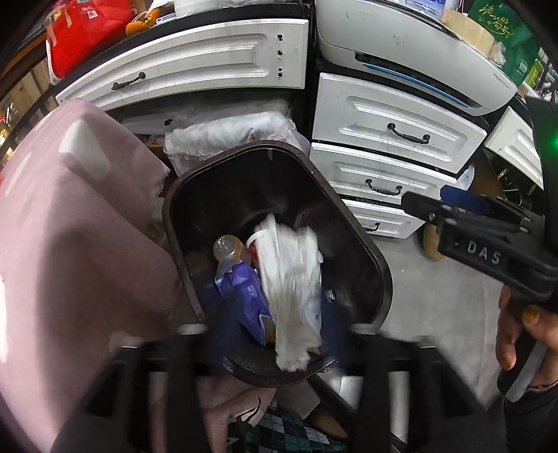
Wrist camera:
- distance from camera to the point at 303,113: 42.2 cm.
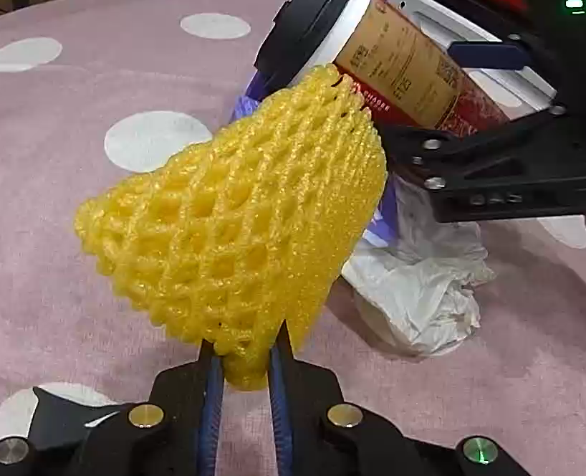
- distance from camera to the point at 445,319: 20.1 cm.
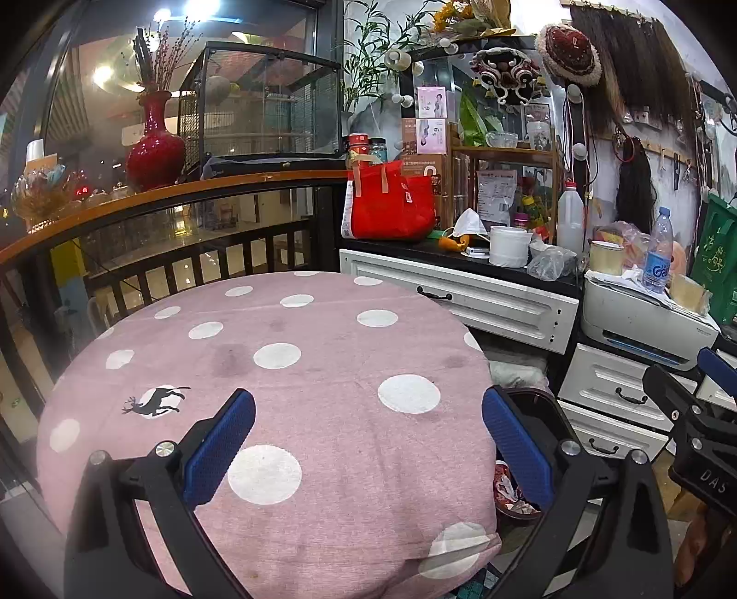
- distance from camera to the point at 461,341: 41.0 cm.
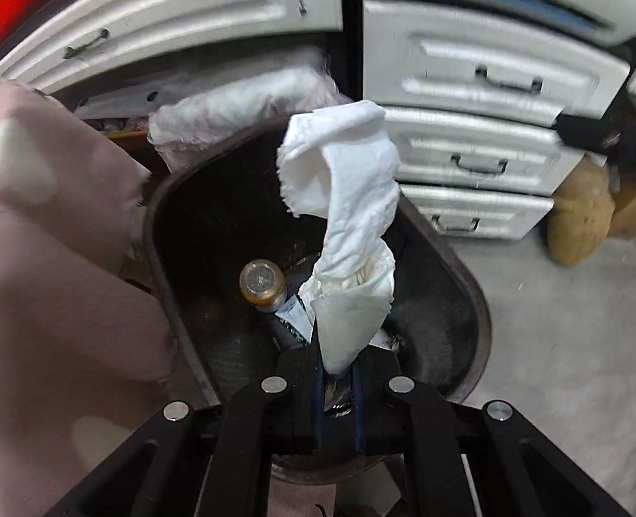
- distance from camera to the point at 520,381: 62.8 cm.
